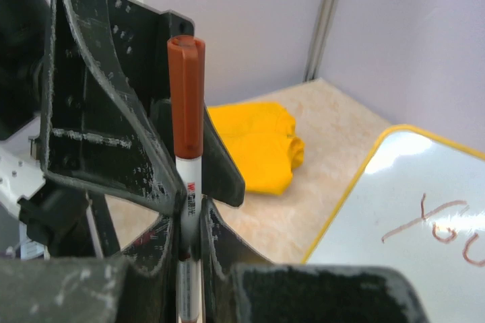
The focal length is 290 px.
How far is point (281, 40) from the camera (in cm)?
80.0
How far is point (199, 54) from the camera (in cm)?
9.1
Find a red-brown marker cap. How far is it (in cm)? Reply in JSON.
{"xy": [185, 47], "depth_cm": 8.9}
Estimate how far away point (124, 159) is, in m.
0.125
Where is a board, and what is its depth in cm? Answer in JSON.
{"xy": [405, 225], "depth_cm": 31.9}
